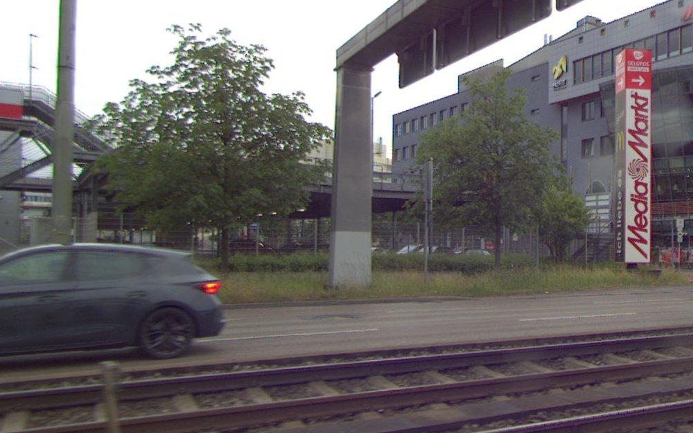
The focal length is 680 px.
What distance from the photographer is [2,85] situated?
151 ft

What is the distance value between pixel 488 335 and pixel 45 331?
210 inches

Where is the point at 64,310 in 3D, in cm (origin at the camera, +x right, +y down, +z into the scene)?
(-324, 106, 878)

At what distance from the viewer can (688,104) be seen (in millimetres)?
50477

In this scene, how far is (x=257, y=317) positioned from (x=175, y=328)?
3.40 feet

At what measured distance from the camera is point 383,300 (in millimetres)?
17069

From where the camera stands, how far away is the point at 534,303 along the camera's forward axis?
15.3m

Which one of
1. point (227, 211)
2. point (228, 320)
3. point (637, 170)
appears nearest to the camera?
point (228, 320)

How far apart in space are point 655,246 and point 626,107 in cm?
2179

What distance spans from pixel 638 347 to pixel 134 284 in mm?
6507

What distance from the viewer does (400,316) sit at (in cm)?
1300

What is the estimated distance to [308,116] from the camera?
75.5 ft

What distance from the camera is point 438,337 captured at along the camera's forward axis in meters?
8.77

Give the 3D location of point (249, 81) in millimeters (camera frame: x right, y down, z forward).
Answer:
(-2817, -3888, 21378)

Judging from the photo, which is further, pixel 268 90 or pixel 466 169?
pixel 466 169

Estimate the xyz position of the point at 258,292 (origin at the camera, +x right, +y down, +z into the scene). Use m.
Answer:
(-1.16, 1.00, 9.70)

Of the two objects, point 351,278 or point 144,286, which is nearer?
point 144,286

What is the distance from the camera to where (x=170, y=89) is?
23.0 meters

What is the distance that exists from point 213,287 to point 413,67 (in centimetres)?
1103

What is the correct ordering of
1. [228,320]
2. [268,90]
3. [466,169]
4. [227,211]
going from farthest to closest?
[466,169] → [268,90] → [227,211] → [228,320]

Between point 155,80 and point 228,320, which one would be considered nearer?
point 228,320

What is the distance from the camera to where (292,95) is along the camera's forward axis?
23980mm

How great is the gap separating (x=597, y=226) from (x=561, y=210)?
11.4ft
